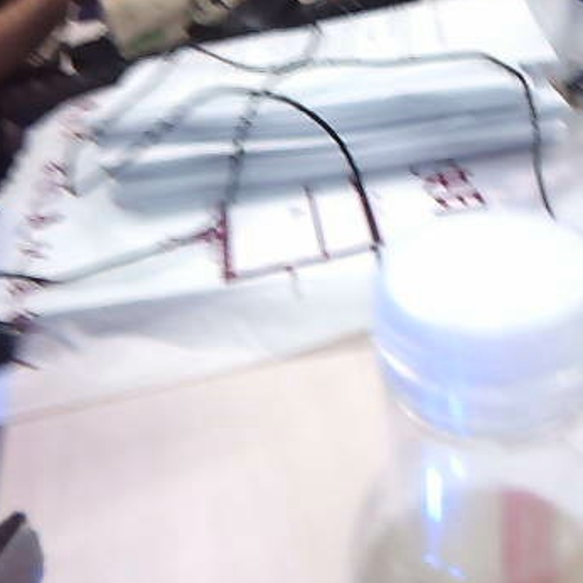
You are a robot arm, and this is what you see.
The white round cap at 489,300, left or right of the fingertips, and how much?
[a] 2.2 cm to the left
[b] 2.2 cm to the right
b
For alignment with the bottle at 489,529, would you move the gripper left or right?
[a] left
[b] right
b
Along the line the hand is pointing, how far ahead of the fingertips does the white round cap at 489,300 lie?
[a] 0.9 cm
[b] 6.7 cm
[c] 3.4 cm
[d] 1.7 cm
c
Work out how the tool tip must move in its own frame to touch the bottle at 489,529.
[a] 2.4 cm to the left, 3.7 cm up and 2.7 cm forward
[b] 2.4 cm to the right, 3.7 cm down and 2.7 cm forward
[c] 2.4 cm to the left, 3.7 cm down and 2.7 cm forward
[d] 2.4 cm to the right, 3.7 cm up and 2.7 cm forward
b
